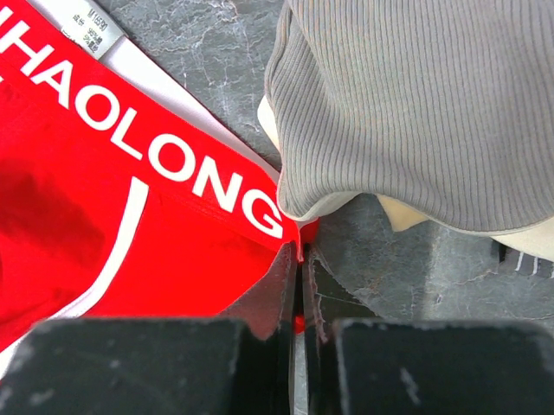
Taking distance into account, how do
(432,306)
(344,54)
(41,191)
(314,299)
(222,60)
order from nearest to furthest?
(314,299), (344,54), (432,306), (222,60), (41,191)

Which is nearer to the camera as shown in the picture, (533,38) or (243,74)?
(533,38)

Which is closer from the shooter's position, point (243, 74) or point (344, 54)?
point (344, 54)

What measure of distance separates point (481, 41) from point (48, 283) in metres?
0.206

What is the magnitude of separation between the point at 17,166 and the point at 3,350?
0.292 feet

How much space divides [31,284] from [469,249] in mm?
202

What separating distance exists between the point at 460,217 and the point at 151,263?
0.439 feet

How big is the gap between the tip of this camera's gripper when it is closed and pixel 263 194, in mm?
28

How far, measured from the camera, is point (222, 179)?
0.528 ft

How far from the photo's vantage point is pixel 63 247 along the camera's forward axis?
18.7 cm

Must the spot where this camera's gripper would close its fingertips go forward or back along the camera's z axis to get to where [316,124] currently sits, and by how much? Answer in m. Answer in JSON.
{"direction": "back", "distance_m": 0.026}

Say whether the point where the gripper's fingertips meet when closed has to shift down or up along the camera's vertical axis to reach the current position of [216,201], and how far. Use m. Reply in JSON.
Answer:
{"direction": "up", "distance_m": 0.020}

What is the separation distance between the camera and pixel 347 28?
116 mm

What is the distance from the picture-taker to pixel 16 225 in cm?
19.1

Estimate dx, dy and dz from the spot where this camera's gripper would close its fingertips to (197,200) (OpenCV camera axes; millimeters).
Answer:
(-44, -20, 16)

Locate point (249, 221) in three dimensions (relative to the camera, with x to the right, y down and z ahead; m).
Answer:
(-0.011, 0.006, 0.158)

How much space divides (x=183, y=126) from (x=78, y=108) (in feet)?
0.173

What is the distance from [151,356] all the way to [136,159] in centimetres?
15.3

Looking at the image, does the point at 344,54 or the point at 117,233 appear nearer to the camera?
the point at 344,54

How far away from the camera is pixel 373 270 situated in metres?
0.155

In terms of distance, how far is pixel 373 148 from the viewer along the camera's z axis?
0.374ft

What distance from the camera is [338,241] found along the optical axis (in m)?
0.159

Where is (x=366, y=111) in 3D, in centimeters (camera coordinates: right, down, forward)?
(2.8, -3.0, 11.6)

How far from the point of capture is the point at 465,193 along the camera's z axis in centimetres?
10.4

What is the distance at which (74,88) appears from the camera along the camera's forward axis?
18.0 centimetres

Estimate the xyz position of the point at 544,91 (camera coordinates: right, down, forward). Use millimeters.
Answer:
(68, -30, 90)

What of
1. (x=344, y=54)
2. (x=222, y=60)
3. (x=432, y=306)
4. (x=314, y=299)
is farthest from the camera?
(x=222, y=60)
